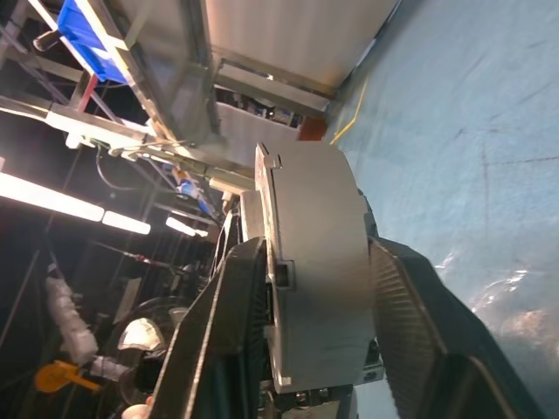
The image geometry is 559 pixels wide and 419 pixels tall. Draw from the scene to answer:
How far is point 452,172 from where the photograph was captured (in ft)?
0.998

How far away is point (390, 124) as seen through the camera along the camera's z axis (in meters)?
0.524

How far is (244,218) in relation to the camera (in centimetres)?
11.5

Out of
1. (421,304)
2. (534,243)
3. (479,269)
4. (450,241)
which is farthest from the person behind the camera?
(450,241)

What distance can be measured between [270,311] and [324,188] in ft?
0.123

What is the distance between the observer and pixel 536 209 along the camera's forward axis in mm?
199

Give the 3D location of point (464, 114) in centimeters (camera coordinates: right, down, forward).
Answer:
(17.1, -8.8, 31.5)

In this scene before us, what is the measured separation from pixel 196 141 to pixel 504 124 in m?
0.754

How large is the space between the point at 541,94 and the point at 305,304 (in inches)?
9.35

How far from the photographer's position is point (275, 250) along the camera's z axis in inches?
3.50

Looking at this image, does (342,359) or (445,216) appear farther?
(445,216)

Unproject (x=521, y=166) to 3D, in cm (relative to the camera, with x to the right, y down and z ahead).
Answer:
(15.8, -2.9, 22.2)

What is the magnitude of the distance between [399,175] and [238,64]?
2.194 feet

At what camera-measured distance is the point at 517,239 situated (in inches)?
8.12

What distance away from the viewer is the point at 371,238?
93 millimetres

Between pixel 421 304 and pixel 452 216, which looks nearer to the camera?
pixel 421 304

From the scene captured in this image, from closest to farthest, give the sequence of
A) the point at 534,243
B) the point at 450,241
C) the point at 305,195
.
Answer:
the point at 305,195 → the point at 534,243 → the point at 450,241

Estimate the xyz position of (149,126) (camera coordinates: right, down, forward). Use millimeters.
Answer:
(-317, -211, 856)

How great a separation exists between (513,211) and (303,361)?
0.190 m

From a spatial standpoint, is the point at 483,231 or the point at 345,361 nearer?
the point at 345,361

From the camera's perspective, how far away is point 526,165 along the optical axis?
0.218 metres

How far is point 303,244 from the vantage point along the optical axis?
0.090 metres

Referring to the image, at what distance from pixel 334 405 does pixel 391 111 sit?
0.500 m
